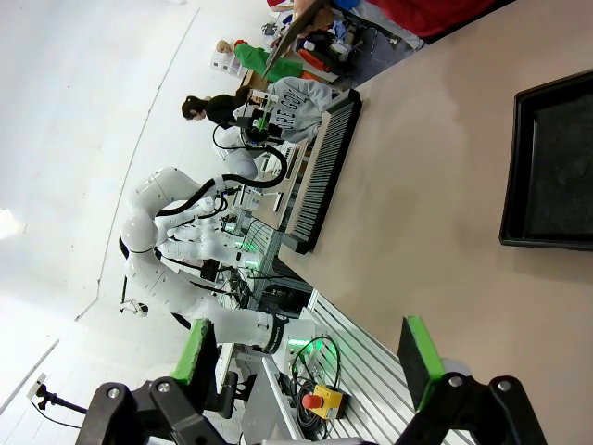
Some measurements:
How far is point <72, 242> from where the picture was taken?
449.1 cm
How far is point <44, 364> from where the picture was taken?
271.2 cm
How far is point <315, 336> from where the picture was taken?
102.9 cm
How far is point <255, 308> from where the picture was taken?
210.9 cm
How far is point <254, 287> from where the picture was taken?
210.0 cm
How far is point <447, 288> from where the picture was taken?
40.0 cm
